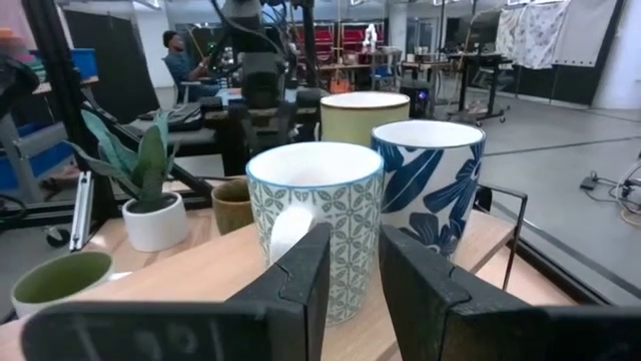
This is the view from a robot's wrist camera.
The white patterned mug @ (318, 194): left or right of the hand?
Left
The brown mug @ (227, 204): left or right of the hand?
Left
How far must you still advance to be level with the brown mug @ (227, 204)?
328 mm
depth from camera for the white patterned mug @ (318, 194)
171 mm
